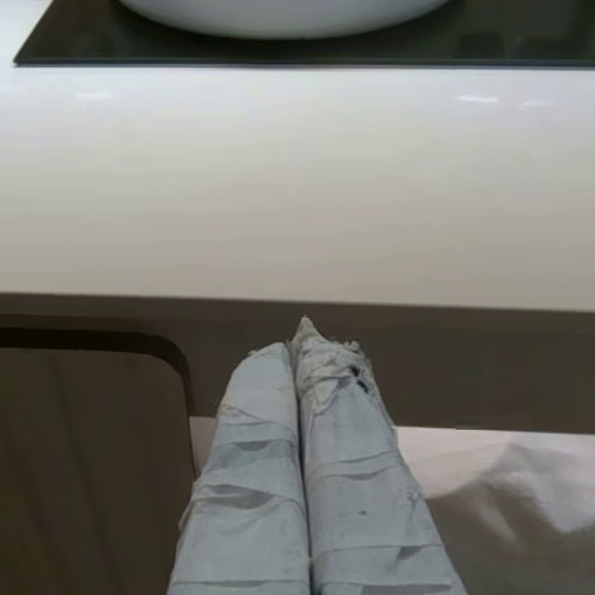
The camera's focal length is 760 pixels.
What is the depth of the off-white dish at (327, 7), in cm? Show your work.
Physical span ~ 24.4 cm
Edges: (130, 7), (437, 7)
Span in pixels = 437 - 130 = 307 px
Distance = focal length * physical span / span in pixels = 760 * 24.4 / 307 = 60.4 cm
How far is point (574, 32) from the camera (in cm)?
57.7
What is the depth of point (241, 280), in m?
0.381
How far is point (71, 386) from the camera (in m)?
0.429
